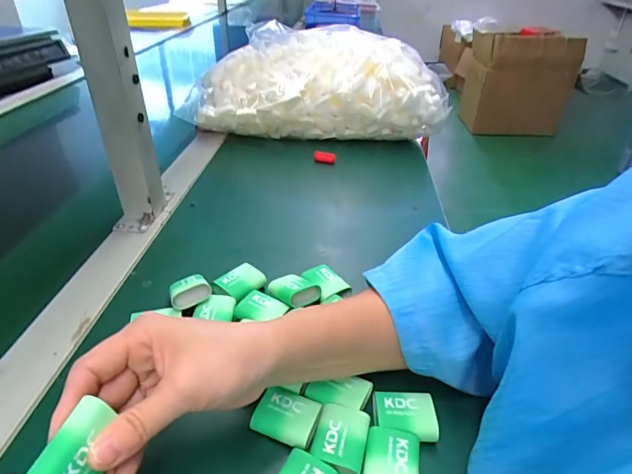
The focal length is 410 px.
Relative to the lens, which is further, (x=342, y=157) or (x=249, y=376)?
(x=342, y=157)

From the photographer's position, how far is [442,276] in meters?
0.321

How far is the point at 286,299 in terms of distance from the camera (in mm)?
378

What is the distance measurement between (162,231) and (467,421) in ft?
1.231

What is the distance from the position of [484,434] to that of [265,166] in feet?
1.570

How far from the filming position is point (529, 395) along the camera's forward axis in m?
0.225

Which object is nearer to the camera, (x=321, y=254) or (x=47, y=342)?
(x=47, y=342)

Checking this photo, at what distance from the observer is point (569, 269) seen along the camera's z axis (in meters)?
0.222

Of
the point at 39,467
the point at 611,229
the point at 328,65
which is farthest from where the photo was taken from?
the point at 328,65

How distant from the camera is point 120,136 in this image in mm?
446

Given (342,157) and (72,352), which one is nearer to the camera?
(72,352)

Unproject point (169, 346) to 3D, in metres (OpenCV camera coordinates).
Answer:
(-0.084, 0.062, 0.237)

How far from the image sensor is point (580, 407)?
21.6 centimetres

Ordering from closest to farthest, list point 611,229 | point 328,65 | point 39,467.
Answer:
point 39,467
point 611,229
point 328,65

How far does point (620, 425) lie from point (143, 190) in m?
0.473

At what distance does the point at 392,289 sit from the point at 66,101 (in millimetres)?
782

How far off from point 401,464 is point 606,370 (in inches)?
5.20

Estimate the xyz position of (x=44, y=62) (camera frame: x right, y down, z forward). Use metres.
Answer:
(-0.585, -0.377, 0.895)

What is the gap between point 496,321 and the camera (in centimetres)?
27.5

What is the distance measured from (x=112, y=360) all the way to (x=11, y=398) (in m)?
0.146

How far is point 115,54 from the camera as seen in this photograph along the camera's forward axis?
15.59 inches

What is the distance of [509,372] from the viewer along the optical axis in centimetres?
22.7

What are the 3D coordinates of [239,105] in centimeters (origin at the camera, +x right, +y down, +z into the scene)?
(-12.4, -21.5, 67.7)
